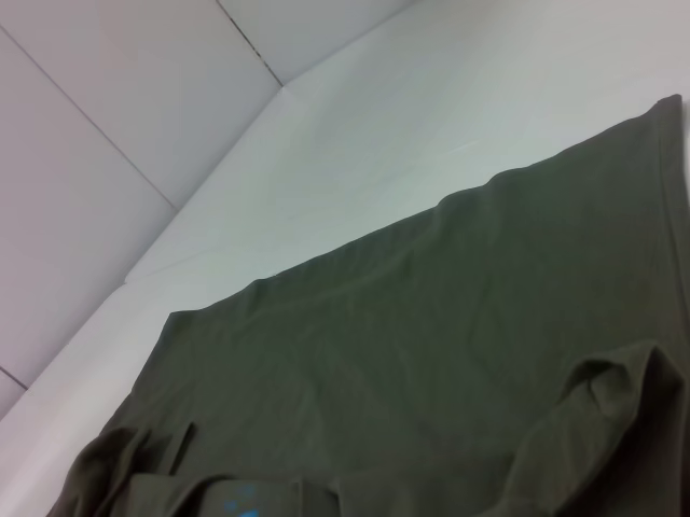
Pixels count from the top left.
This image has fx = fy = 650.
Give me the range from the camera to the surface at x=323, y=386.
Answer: 428 mm
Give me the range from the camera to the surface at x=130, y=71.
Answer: 1148 mm
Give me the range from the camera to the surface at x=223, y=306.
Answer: 650 mm
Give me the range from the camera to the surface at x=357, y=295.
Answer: 494 mm
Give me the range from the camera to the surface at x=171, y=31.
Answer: 1216 mm
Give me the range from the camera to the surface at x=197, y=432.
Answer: 480 mm
